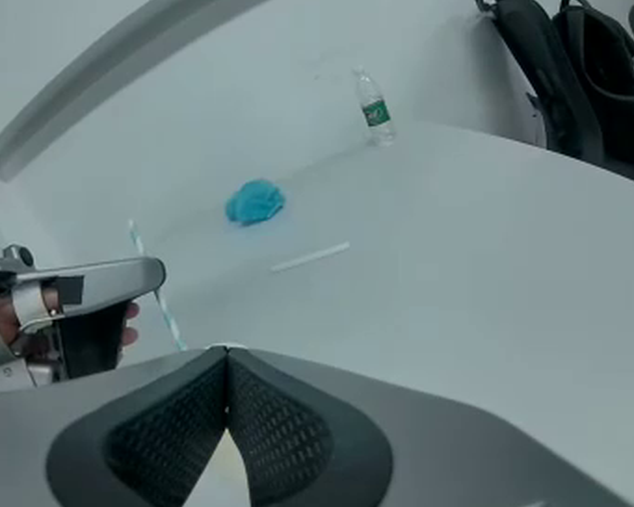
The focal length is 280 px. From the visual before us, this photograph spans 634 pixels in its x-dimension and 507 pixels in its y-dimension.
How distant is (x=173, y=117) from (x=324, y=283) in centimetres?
88.9

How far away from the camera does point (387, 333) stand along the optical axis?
28.6 centimetres

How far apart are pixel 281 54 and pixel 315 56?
0.386 ft

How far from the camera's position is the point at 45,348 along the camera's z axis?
0.152m

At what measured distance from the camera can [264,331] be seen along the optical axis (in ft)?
1.140

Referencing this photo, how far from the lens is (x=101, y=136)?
83.8 centimetres

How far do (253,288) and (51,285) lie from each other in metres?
0.315

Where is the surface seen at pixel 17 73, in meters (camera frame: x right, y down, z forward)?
(-1.092, -0.681, 0.531)

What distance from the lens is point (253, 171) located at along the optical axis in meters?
1.007

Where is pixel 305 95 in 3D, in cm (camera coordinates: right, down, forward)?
(-1.6, -55.2, 91.0)

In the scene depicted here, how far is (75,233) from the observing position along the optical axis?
101.4 centimetres

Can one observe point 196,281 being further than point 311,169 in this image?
No

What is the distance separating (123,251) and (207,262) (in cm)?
81.5

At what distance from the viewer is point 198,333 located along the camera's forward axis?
15.05 inches

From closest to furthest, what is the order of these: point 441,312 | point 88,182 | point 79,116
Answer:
point 441,312 → point 79,116 → point 88,182

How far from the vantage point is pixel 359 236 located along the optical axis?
45.0 centimetres

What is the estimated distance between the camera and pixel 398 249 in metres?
0.387

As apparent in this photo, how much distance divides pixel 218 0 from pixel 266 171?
2.153ft

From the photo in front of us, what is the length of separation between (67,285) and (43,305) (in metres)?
0.022

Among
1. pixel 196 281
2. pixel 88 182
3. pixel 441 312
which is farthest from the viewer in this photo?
pixel 88 182

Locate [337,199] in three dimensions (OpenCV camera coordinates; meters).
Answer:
(0.045, -0.113, 0.603)

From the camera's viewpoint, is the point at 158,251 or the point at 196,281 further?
the point at 158,251

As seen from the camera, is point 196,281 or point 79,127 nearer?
point 196,281
